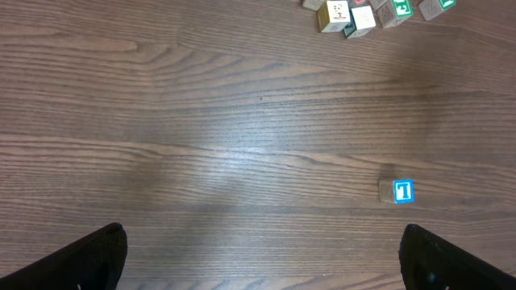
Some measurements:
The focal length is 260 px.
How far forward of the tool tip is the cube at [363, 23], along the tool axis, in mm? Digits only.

317

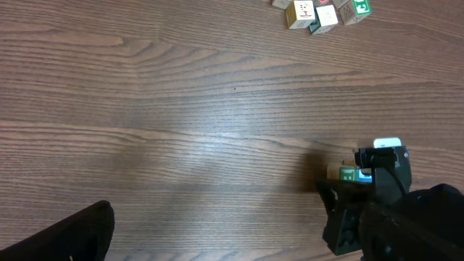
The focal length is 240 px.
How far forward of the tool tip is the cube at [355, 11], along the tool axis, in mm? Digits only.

338

